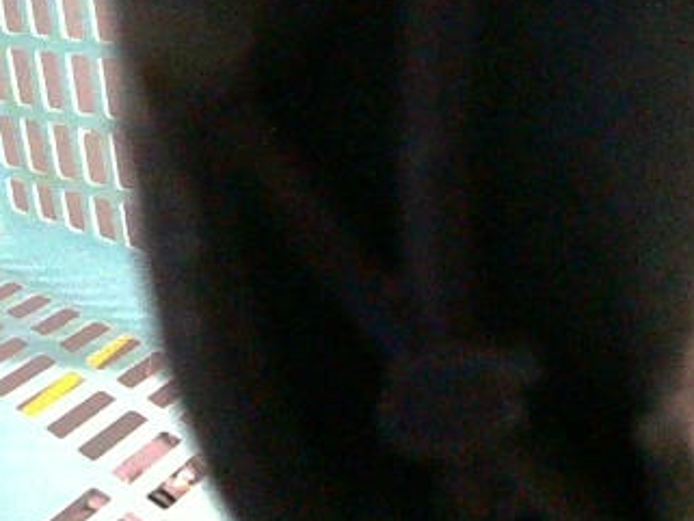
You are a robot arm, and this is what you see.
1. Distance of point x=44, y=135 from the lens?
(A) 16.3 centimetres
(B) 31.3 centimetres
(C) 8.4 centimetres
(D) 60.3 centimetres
(B) 31.3 centimetres
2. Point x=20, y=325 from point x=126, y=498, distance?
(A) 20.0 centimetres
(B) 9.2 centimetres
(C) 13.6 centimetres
(B) 9.2 centimetres
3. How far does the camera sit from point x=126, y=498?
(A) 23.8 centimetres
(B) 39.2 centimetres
(A) 23.8 centimetres
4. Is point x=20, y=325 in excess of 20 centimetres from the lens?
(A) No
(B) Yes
(B) Yes
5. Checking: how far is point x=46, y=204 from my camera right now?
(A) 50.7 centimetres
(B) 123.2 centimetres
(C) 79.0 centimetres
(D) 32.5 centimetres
(D) 32.5 centimetres
